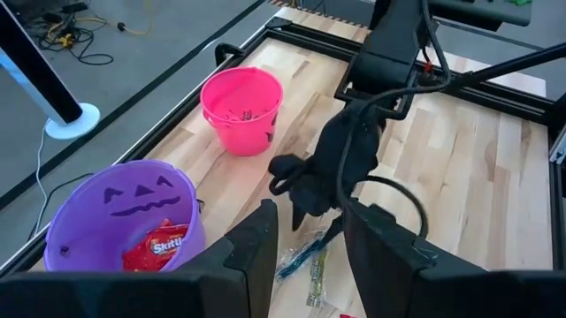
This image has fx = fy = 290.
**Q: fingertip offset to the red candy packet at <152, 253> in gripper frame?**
Left: 209mm; down: 218mm; forward: 255mm.

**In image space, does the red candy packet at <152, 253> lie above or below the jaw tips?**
Below.

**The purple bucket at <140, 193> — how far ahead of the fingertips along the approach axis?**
About 294mm.

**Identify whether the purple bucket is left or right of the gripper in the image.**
Left.

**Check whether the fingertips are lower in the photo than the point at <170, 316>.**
No.

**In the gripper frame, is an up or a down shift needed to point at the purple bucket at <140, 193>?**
Down.

